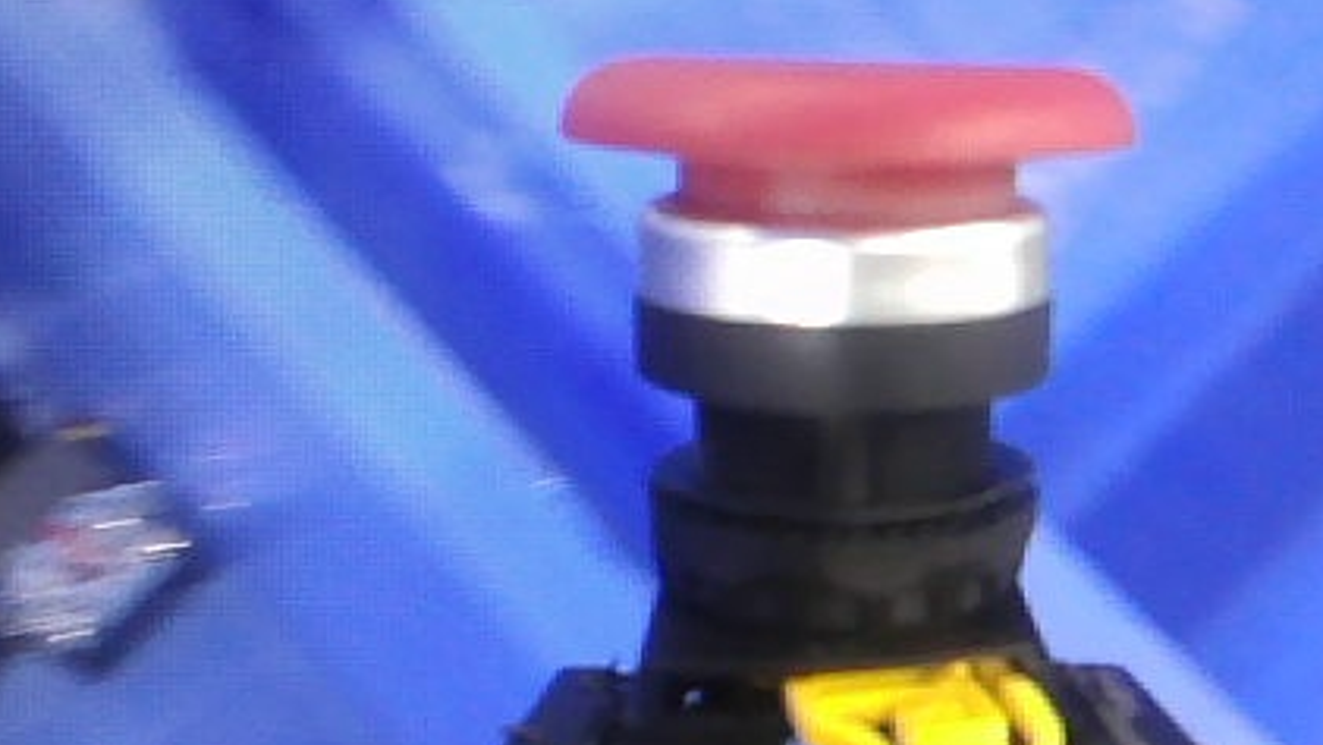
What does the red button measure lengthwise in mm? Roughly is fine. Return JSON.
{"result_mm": 37}
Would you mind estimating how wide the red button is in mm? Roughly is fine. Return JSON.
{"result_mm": 10}
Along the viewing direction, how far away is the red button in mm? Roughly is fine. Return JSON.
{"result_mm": 95}
